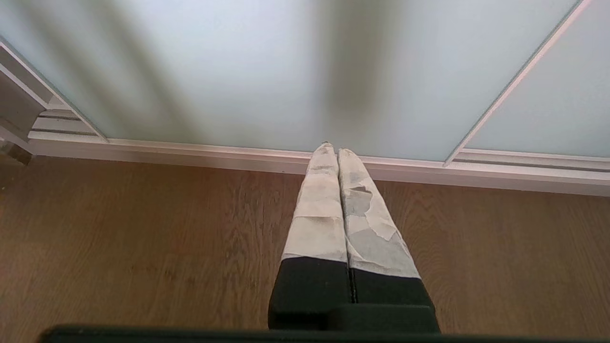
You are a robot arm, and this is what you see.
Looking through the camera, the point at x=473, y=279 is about 70 cm away.
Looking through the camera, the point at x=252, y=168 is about 78 cm away.
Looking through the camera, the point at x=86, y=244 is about 70 cm away.
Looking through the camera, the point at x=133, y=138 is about 73 cm away.
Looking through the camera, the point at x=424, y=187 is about 78 cm away.
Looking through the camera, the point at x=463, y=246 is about 73 cm away.
